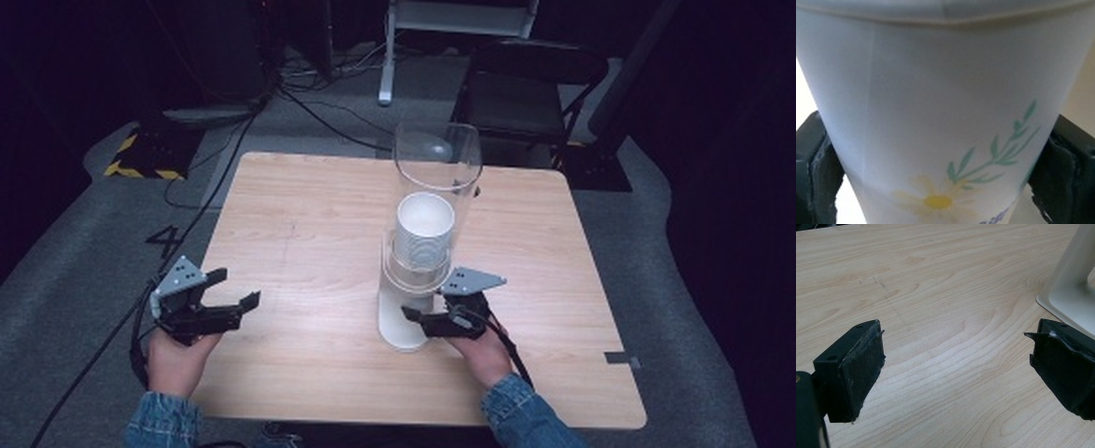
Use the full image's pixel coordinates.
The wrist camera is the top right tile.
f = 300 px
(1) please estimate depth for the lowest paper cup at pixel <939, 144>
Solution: Looks like 2.2 in.
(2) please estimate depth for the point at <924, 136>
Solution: Looks like 2.1 in.
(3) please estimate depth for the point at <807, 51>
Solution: Looks like 1.9 in.
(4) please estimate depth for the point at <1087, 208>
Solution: Looks like 3.0 in.
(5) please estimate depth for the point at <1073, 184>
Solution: Looks like 3.1 in.
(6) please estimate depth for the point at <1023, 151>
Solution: Looks like 2.6 in.
